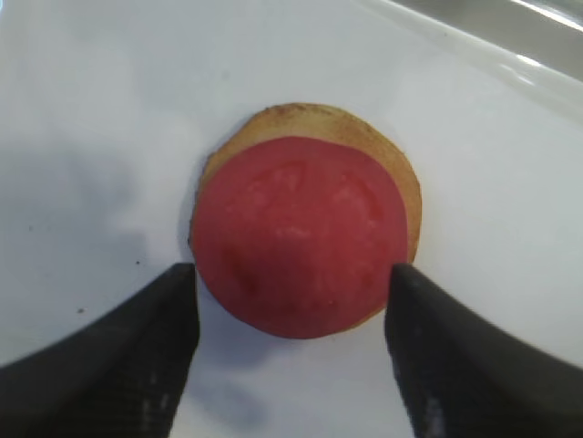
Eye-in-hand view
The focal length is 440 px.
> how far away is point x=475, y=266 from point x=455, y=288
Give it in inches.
0.5 in
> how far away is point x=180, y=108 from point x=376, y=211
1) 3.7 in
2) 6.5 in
1
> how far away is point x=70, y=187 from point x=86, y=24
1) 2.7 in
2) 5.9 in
1
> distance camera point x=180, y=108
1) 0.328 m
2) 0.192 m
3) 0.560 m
2
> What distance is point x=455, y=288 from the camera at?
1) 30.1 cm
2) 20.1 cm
2
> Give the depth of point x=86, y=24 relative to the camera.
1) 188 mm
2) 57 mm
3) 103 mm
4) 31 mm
1
